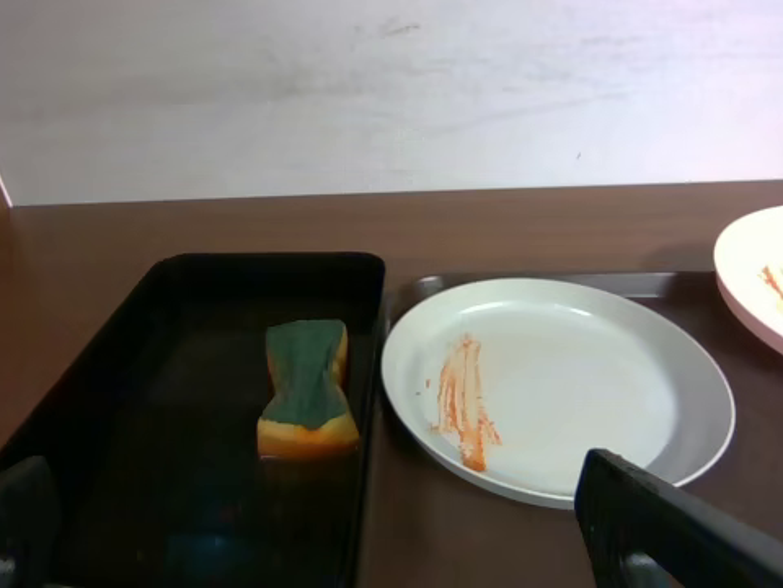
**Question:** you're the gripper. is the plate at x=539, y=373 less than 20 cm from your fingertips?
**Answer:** no

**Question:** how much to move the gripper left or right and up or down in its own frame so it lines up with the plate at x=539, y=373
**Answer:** right by 13.7 cm, then down by 11.8 cm

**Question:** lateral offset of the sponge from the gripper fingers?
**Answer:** left by 0.7 cm

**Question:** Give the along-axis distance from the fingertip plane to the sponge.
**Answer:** roughly 15.3 cm

